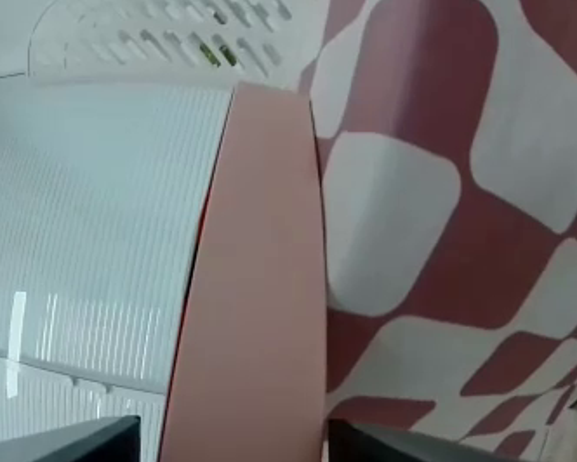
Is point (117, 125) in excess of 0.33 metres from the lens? yes
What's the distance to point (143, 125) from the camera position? It's roughly 76.8 centimetres from the lens.
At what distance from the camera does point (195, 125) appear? Roughly 81.1 centimetres from the viewpoint.
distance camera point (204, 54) Looks like 25.4 centimetres.
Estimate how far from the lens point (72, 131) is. It's 69.5 centimetres away.
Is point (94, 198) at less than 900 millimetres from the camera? yes
